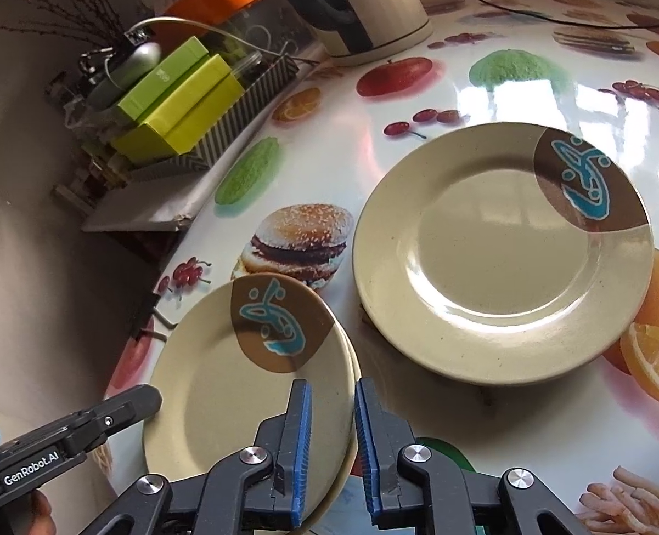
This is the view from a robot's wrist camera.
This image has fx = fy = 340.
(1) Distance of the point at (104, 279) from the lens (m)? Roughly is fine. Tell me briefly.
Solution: Looks like 0.87 m.
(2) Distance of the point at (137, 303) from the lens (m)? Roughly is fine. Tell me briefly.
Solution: Looks like 0.96 m.
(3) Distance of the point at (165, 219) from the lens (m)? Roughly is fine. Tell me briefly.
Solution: Looks like 0.39 m.
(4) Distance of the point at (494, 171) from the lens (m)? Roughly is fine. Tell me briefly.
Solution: Looks like 0.16 m.
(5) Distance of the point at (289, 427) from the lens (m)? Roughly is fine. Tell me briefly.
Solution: Looks like 0.09 m.
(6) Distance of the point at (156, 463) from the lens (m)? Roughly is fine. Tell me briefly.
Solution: Looks like 0.15 m.
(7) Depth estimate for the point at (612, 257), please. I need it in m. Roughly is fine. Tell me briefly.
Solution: Maybe 0.10 m.
